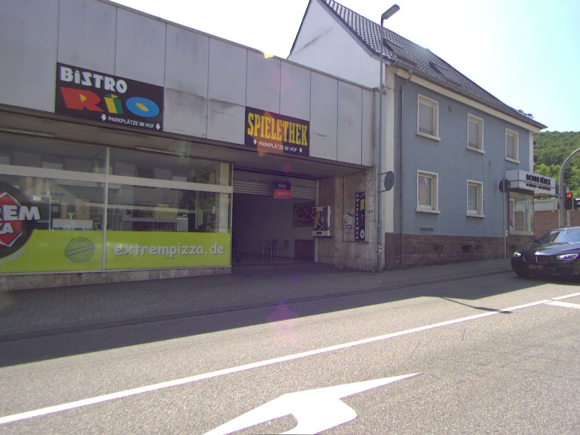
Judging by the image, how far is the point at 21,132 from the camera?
7804mm

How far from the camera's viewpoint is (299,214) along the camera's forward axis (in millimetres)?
15344

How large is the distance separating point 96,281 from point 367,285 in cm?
662

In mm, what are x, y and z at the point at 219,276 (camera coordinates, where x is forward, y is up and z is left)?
(9690, -1549, 1905)

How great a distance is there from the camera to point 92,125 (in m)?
7.71

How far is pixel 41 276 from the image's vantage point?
7.97 m

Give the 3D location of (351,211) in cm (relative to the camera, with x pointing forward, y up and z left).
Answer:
(1251, 19, -217)

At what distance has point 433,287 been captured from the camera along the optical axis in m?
9.15

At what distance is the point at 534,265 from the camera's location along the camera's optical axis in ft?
36.2

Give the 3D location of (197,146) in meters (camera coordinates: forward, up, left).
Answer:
(9.42, 1.79, 2.43)

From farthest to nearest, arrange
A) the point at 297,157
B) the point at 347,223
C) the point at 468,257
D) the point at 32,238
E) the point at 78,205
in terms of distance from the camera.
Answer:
the point at 468,257 → the point at 347,223 → the point at 297,157 → the point at 78,205 → the point at 32,238

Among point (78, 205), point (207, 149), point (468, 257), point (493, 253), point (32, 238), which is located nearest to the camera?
point (32, 238)

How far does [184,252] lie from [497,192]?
14.4 m

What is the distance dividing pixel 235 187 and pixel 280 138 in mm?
2712

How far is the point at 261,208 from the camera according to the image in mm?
17910

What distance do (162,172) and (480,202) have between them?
43.8ft

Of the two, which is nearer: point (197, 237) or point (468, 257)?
point (197, 237)

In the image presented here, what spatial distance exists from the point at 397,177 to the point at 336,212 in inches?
95.7

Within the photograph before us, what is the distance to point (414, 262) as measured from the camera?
12.8 meters

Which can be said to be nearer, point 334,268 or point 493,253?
point 334,268

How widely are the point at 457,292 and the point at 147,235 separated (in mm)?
7722

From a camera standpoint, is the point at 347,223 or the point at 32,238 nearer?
the point at 32,238

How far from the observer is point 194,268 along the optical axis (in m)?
9.82
